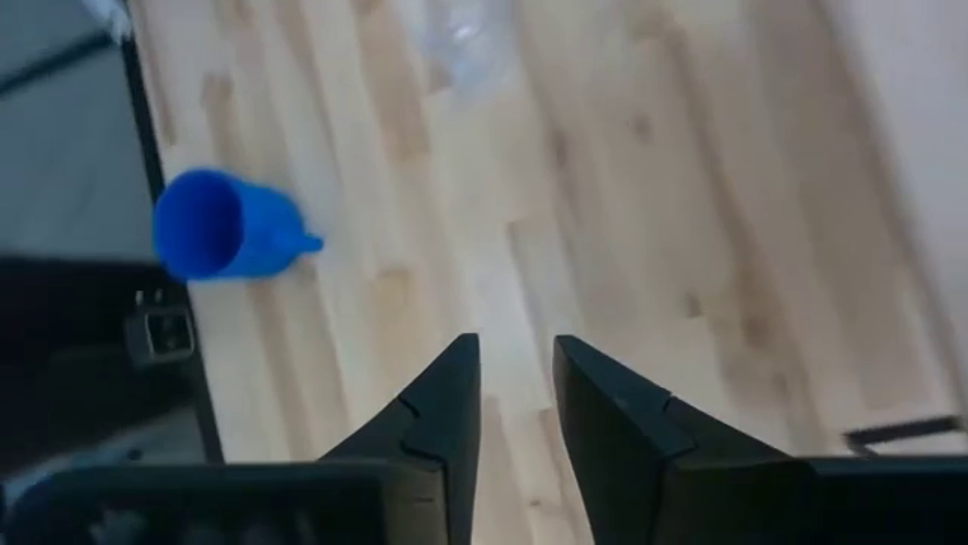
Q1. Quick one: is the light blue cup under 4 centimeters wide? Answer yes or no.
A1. No.

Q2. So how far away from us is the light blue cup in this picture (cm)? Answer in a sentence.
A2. The camera's distance to the light blue cup comes out to 44.3 centimeters.

